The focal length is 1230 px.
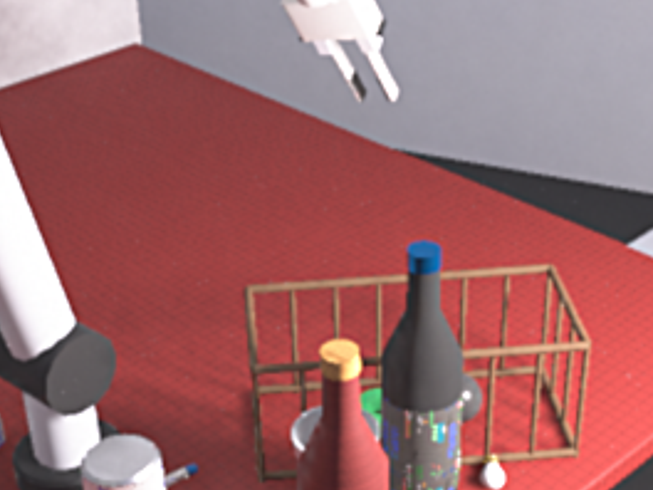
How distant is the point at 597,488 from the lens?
1.267 metres

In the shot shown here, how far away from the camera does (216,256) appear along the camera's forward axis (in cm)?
166.9

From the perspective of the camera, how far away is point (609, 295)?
61.38 inches

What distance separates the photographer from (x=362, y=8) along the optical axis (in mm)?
1357
